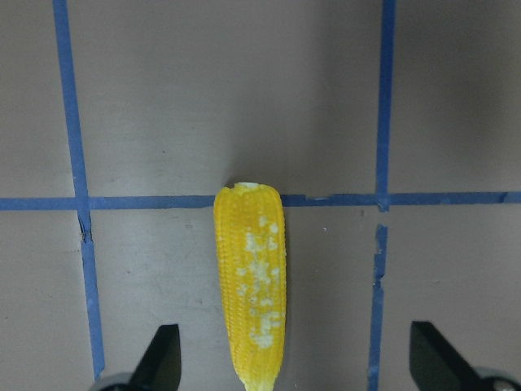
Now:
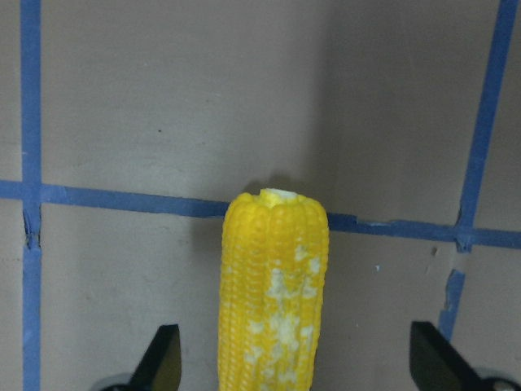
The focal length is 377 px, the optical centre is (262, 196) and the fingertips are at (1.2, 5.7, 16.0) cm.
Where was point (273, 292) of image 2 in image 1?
[249, 248]
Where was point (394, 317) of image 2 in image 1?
[342, 262]
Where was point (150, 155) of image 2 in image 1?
[159, 169]
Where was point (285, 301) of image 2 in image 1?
[257, 253]
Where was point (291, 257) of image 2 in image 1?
[257, 225]
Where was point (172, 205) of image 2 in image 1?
[178, 201]
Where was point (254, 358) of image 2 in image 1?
[243, 291]
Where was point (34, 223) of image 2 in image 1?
[86, 224]
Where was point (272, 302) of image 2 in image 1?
[249, 254]
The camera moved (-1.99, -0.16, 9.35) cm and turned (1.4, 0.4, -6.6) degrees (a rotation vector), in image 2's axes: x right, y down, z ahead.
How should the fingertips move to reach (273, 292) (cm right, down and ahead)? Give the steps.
Match in image 1: (249, 248)
Lens distortion: small
With the camera's turn undone = (249, 248) rotated by (-1.4, -0.4, 6.6) degrees = (240, 255)
Shift in y = 255 - 292 = -37 px
Pixels from centre = 255 - 196 = 59 px
Depth = (focal length * move down - pixels from centre * move ahead) / shift = (377 * (-0.16) - 59 * 9.35) / (-37) = (-60.32 - 551.65) / (-37) = -611.97 / (-37) = 16.5 cm
Right of the camera = (x - centre x) * depth / focal length = (273 - 262) * 16.5 / 377 = 0.5 cm
Down from the camera = (y - centre y) * depth / focal length = (292 - 196) * 16.5 / 377 = 4.2 cm
From the fingertips = (right, down, depth) - fingertips = (0.5, 4.2, 16.5) - (1.2, 5.7, 16.0) = (-0.7, -1.5, 0.5) cm
Between the fingers? maybe
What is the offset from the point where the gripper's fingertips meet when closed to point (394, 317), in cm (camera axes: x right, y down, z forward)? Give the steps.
Match in image 1: (342, 262)
Lens distortion: small
With the camera's turn undone = (342, 262) rotated by (-1.4, -0.4, 6.6) degrees = (331, 280)
Shift in x = 331 - 394 = -63 px
Pixels from centre = 331 - 262 = 69 px
Depth = (focal length * move right - pixels from centre * move ahead) / shift = (377 * (-1.99) - 69 * 9.35) / (-63) = (-750.23 - 645.15) / (-63) = -1395.38 / (-63) = 22.1 cm
Right of the camera = (x - centre x) * depth / focal length = (394 - 262) * 22.1 / 377 = 7.7 cm
Down from the camera = (y - centre y) * depth / focal length = (317 - 196) * 22.1 / 377 = 7.1 cm
From the fingertips = (right, down, depth) - fingertips = (7.7, 7.1, 22.1) - (1.2, 5.7, 16.0) = (6.5, 1.4, 6.1) cm
Between the fingers? no
